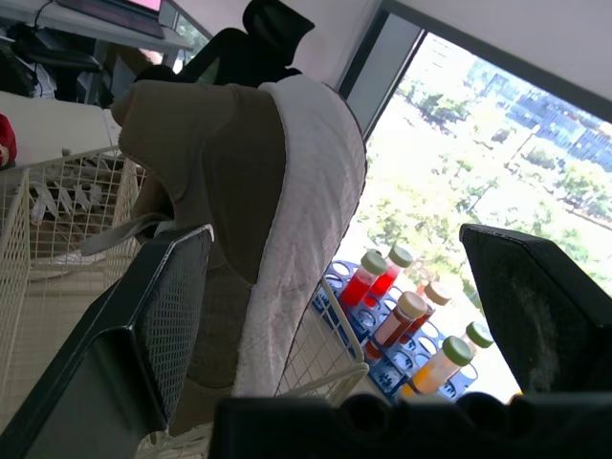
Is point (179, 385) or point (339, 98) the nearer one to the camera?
point (179, 385)

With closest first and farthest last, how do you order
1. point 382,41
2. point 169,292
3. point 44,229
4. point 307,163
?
point 169,292 → point 307,163 → point 44,229 → point 382,41

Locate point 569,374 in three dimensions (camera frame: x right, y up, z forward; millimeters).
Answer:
(46, -26, 63)

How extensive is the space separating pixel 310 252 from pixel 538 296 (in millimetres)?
111

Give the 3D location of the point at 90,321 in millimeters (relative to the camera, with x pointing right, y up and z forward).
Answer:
(-35, -16, 62)

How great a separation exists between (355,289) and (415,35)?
2.708 feet

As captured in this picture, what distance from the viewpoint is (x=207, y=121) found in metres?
0.166

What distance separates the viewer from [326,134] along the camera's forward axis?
0.170 m

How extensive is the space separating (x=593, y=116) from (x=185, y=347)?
89.9 cm

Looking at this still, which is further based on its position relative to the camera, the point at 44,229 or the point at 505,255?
the point at 44,229

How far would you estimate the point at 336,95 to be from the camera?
0.587 feet

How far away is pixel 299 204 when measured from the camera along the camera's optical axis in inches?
6.57

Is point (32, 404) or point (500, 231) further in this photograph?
point (500, 231)

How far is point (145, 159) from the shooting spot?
6.44 inches

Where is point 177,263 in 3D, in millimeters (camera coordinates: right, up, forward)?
(-26, -7, 77)

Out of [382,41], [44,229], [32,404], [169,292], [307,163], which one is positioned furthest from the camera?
[382,41]

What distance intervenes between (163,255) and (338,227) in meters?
0.110

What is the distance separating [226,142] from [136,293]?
0.110 m

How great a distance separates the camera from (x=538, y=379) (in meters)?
0.070

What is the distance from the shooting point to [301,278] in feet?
0.570

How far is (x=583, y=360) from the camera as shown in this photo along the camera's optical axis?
2.39 inches

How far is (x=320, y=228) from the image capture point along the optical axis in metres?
0.171

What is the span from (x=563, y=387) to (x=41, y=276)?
1.505ft
